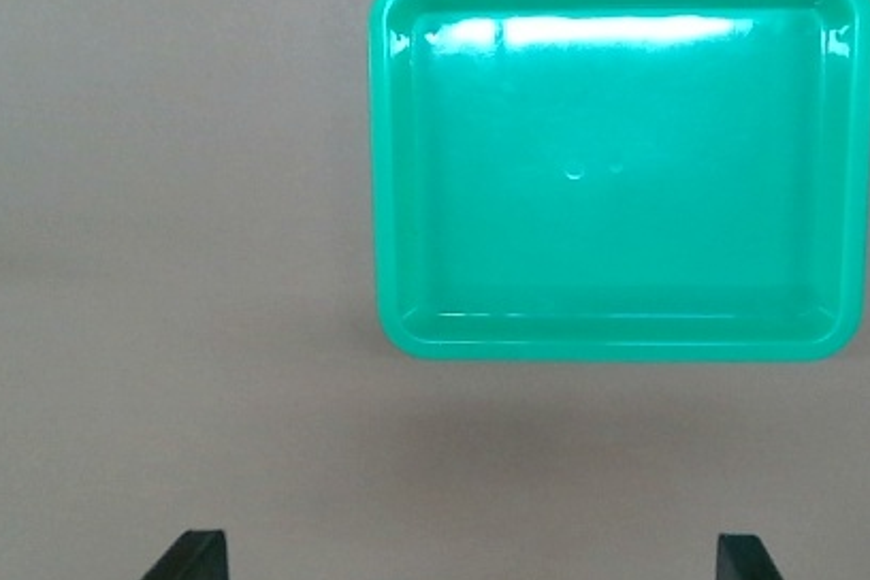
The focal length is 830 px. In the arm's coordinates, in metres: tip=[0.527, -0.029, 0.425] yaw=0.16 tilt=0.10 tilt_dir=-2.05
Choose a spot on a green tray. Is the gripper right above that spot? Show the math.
Green tray: at (621, 154)
Where the gripper would land: (547, 226)
Offset right in the picture ≈ 0.053 m
Offset up in the picture ≈ 0.050 m
Picture right, in the arm's axes = (cos(yaw), sin(yaw)) = (cos(0.16), sin(0.16)) = (0.987, 0.159)
Picture up, in the arm's axes = (-sin(yaw), cos(yaw)) = (-0.159, 0.987)
Move = offset right × picture right + offset up × picture up = 0.053 × (0.987, 0.159) + 0.050 × (-0.159, 0.987) = (0.044, 0.058) m
Goal = tip + move = (0.527, -0.029) + (0.044, 0.058) = (0.571, 0.029) m
Length of the move = √(0.044² + 0.058²) = 0.073 m
Lined up (within 0.02 m)? 0.073 ≥ 0.02, so no
